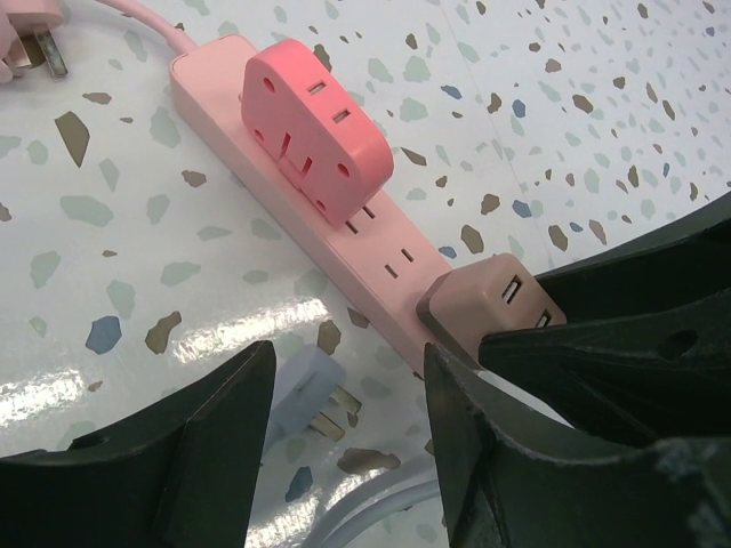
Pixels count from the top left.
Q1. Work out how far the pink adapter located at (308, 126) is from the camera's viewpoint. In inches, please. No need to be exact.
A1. about 6 in

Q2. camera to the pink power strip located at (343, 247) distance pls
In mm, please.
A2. about 203 mm

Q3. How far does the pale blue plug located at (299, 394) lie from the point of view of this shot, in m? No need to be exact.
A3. about 0.17 m

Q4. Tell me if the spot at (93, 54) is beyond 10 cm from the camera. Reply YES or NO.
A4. YES

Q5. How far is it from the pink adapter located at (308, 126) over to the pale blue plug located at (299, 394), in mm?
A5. about 99 mm

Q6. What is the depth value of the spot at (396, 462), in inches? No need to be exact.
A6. about 8 in

